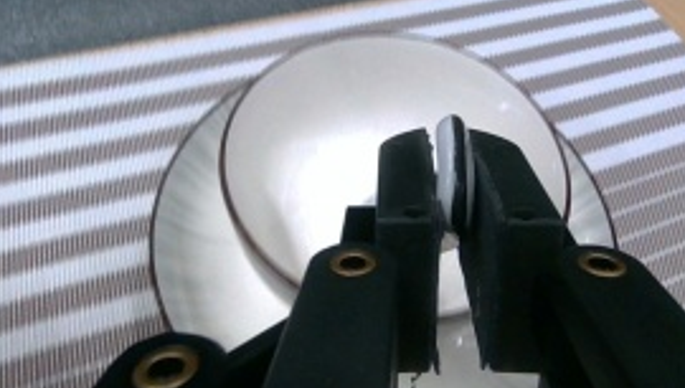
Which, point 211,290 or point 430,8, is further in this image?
point 430,8

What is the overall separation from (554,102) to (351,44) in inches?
5.70

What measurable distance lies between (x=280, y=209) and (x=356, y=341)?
141 millimetres

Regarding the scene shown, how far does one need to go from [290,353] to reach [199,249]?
6.54 inches

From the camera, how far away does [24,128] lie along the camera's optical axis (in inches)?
10.53

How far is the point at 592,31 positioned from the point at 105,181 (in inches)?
11.51

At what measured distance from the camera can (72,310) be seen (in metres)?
0.22

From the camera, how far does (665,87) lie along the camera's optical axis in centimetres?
31.0

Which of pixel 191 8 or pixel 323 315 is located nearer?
pixel 323 315

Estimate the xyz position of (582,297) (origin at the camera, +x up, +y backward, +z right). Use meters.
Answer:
(-0.012, -0.063, 0.028)

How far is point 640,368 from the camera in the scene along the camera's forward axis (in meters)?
0.05

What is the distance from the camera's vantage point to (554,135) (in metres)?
0.19

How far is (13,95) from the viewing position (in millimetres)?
277

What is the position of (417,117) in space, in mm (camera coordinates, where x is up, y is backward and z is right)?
(31, -222, 31)

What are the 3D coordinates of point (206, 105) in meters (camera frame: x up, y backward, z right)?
(0.045, -0.281, -0.067)

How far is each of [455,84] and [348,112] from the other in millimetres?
44

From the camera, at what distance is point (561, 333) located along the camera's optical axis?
67mm

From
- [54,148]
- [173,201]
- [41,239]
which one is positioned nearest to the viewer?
[173,201]

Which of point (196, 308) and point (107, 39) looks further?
point (107, 39)

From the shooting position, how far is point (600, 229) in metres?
0.22

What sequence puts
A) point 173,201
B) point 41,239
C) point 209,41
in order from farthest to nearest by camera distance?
point 209,41 > point 41,239 > point 173,201

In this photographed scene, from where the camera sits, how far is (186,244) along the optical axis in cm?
21.3

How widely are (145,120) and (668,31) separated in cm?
32.4
